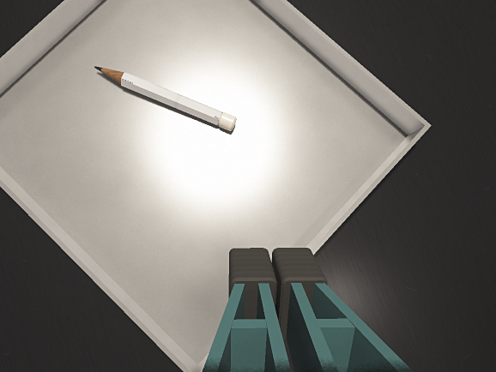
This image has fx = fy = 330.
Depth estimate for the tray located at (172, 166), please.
20.6 centimetres.

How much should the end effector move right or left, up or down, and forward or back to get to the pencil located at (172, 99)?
4.1 centimetres to the left, then 3.6 centimetres up, then 13.7 centimetres forward.

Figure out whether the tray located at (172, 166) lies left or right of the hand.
Left.

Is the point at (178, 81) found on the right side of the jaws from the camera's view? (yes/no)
No.

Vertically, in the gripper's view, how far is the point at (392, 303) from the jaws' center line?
7.9 centimetres down.

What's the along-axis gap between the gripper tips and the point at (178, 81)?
15.2 centimetres.

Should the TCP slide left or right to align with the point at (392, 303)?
Right.

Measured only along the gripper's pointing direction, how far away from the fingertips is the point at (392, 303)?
8.8 centimetres.

